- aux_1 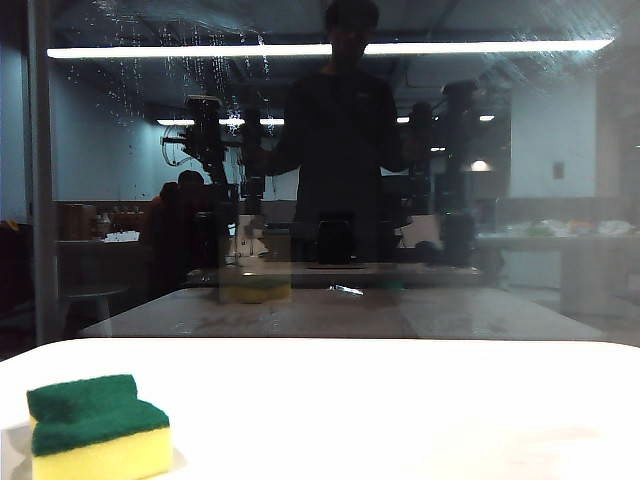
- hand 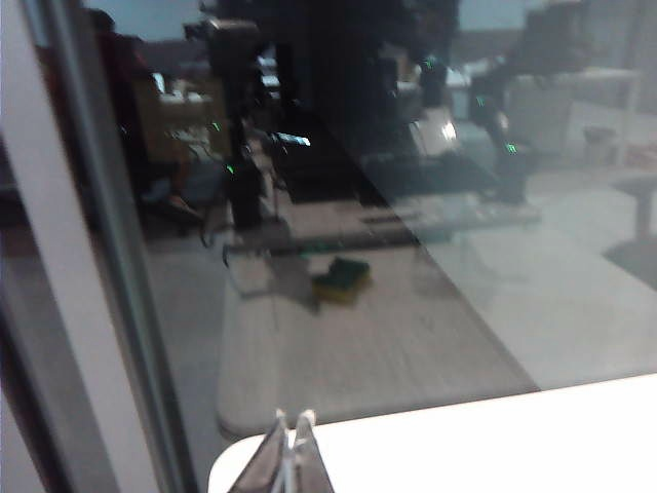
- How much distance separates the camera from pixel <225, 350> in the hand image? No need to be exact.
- 66 cm
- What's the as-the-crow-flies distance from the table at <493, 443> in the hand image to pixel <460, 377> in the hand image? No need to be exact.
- 10 cm
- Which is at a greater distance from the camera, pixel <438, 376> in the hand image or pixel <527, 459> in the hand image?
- pixel <438, 376> in the hand image
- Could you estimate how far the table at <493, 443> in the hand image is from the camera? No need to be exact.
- 50 cm
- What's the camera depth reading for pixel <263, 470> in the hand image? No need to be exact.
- 8 cm
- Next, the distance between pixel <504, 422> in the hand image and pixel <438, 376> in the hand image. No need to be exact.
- 10 cm
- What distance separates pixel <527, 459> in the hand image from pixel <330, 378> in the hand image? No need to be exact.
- 24 cm
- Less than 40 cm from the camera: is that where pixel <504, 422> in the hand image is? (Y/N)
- N
